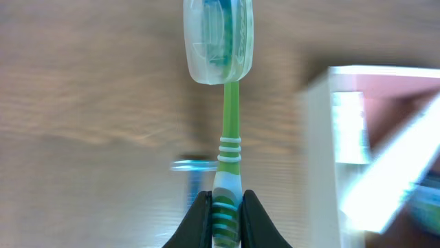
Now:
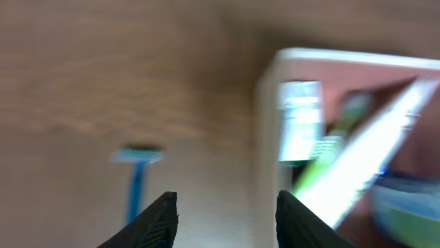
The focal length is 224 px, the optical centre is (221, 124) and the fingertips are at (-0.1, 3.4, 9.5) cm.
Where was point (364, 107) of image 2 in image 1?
[397, 113]
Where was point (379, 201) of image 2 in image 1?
[418, 199]
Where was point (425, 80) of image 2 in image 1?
out of view
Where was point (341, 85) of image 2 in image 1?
[378, 94]
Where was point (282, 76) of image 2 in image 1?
[334, 87]
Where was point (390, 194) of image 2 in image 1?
[427, 191]
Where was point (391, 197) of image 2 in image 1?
[427, 194]
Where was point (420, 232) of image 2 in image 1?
out of view
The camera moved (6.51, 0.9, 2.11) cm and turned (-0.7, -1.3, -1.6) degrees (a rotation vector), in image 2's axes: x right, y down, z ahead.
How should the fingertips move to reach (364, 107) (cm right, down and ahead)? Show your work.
Same point in image 1: (397, 113)
Lens distortion: small
Without the rotation = (397, 113) rotated by (0.7, 1.3, 1.6) degrees = (406, 115)
Parallax in x = 406 - 364 = 42 px
Pixels from centre = 406 - 221 = 185 px
Depth = (focal length * move right - pixels from centre * move ahead) / parallax = (224 * 6.51 - 185 * 2.11) / 42 = (1458.24 - 390.35) / 42 = 1067.89 / 42 = 25.4 cm
Right of the camera: about 16.4 cm
Down from the camera: about -2.0 cm
From the fingertips = (right, down, depth) - fingertips = (16.4, -2.0, 25.4) - (-0.1, 3.4, 9.5) = (16.5, -5.4, 15.9) cm
Is that point where the fingertips would close? no
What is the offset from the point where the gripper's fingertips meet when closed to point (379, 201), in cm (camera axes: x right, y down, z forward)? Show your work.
Same point in image 1: (418, 199)
Lens distortion: small
Without the rotation = (418, 199) rotated by (0.7, 1.3, 1.6) degrees = (424, 203)
Parallax in x = 424 - 379 = 45 px
Pixels from centre = 424 - 221 = 203 px
Depth = (focal length * move right - pixels from centre * move ahead) / parallax = (224 * 6.51 - 203 * 2.11) / 45 = (1458.24 - 428.33) / 45 = 1029.91 / 45 = 22.9 cm
Right of the camera: about 16.3 cm
Down from the camera: about 8.0 cm
From the fingertips = (right, down, depth) - fingertips = (16.3, 8.0, 22.9) - (-0.1, 3.4, 9.5) = (16.4, 4.6, 13.4) cm
Is that point where the fingertips would close? no
